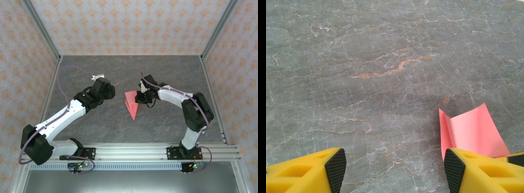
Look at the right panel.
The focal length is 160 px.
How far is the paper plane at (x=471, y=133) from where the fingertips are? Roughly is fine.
239 millimeters

